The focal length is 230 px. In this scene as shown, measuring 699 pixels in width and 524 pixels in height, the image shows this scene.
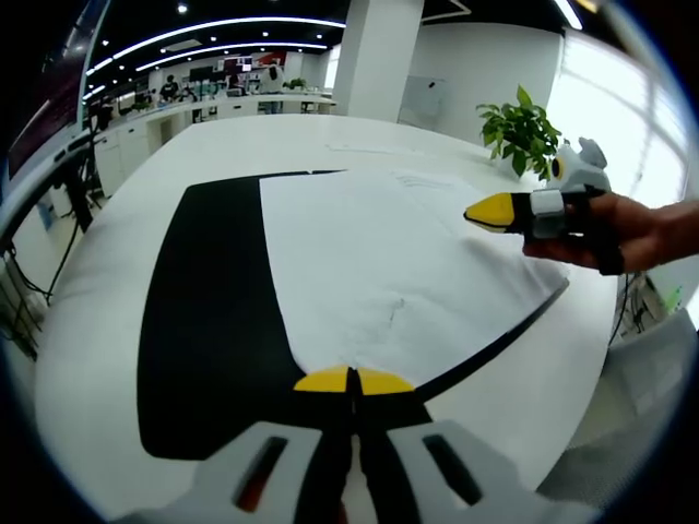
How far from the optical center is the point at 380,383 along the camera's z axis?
0.09 meters

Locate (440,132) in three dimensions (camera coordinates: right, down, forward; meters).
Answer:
(1.202, -1.764, 2.614)

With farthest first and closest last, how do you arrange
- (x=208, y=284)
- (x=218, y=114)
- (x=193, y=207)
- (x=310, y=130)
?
1. (x=218, y=114)
2. (x=310, y=130)
3. (x=193, y=207)
4. (x=208, y=284)

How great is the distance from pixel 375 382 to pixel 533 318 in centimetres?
19.2

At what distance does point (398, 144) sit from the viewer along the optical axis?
0.59m

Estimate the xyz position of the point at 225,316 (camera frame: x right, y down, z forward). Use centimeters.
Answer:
(-8.4, 3.6, 13.4)

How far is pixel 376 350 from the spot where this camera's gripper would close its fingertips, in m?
0.02

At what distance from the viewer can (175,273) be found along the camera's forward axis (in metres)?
0.15

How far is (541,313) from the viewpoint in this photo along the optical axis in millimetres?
180

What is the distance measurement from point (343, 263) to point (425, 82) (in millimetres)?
3600

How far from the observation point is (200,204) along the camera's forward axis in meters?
0.22

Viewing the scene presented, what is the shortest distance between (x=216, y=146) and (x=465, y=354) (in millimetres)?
561

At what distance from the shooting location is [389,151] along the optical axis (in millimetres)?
498

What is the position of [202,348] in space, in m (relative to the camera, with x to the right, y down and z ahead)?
(-0.093, 0.054, 0.113)

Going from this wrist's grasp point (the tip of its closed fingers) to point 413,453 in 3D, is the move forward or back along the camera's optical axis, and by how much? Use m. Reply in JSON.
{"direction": "back", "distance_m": 0.069}

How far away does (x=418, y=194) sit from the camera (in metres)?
0.30

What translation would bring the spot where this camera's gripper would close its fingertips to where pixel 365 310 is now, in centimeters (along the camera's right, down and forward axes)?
(0.5, -2.6, 3.8)

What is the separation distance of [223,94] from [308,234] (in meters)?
3.24

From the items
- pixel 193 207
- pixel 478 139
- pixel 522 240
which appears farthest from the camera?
pixel 478 139

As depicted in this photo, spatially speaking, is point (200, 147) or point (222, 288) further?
point (200, 147)

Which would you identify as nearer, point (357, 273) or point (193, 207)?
point (357, 273)

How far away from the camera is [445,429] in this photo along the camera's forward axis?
5.4cm

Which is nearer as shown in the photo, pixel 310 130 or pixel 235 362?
pixel 235 362

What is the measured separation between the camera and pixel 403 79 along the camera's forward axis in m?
2.20

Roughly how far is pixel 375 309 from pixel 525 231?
0.17 meters

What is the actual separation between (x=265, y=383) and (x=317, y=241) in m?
0.13

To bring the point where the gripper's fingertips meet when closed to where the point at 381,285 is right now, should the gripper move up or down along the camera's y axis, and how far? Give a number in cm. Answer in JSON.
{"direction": "up", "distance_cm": 4.1}
